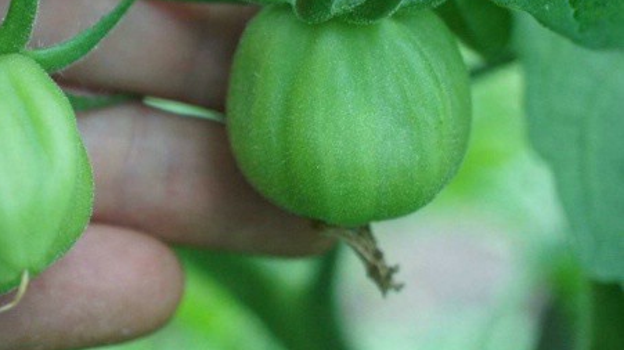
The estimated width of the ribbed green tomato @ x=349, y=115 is 2.9 centimeters.
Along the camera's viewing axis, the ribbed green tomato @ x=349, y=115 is 21.5 centimeters out.
